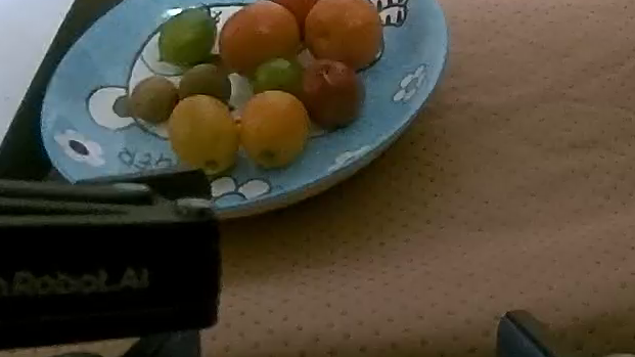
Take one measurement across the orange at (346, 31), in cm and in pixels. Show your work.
Physical size ≈ 3.8 cm
Opposite edges: (305, 31), (381, 31)
Size in the image = 381 - 305 = 76 px
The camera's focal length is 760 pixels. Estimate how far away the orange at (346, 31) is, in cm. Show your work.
Depth = focal length · physical size / size in the image = 760 · 3.8 / 76 = 38.0 cm
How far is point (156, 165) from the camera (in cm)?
35.7
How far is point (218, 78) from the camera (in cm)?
37.0
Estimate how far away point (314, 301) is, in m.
0.278
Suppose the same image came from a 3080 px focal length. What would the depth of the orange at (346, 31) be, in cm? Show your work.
Depth = focal length · physical size / size in the image = 3080 · 3.8 / 76 = 154.0 cm
